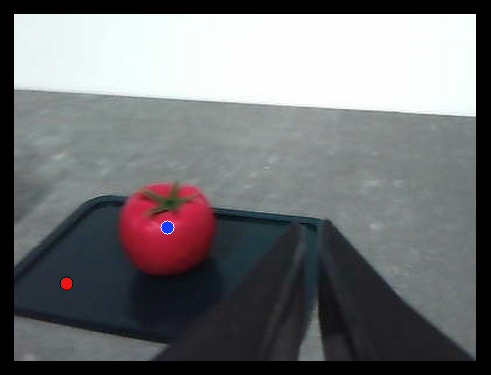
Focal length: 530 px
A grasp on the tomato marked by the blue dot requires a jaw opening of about 8 centimeters.
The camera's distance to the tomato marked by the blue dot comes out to 43 centimeters.
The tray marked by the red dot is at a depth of 46 centimeters.
